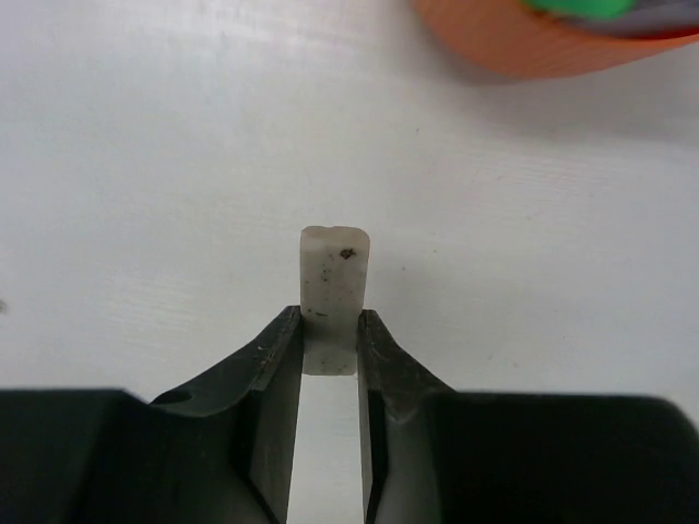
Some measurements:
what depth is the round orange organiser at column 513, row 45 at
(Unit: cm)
15.1 cm
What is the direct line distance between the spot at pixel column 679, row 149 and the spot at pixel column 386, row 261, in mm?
175 mm
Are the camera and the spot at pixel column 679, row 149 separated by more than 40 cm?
No
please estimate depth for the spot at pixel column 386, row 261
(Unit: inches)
9.7 in
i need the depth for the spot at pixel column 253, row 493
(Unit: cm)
7.4 cm
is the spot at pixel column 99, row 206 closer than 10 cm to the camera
No
